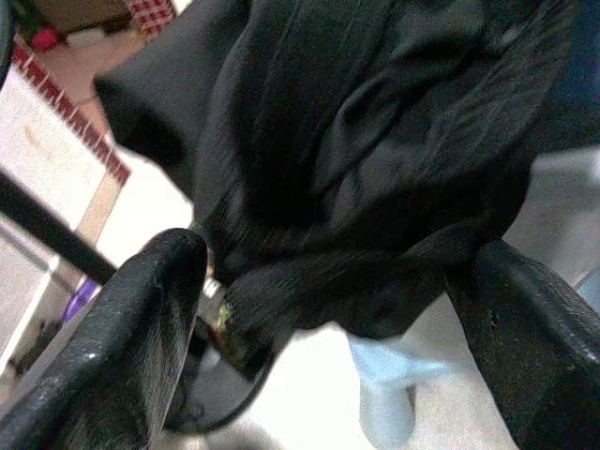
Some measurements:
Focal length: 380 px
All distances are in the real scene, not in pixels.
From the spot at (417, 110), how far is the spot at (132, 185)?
45.6 inches
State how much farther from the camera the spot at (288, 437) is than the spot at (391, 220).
21.9 inches
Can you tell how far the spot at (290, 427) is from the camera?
25.7 inches
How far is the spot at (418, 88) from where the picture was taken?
4.3 inches
